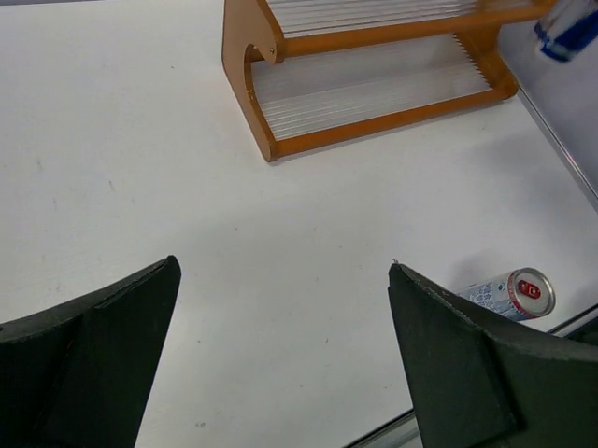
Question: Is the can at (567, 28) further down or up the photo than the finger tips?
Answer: Up.

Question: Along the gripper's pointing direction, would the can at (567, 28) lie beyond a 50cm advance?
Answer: Nope.

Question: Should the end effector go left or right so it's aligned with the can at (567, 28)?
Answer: Right.

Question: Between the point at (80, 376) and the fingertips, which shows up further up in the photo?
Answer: The fingertips.

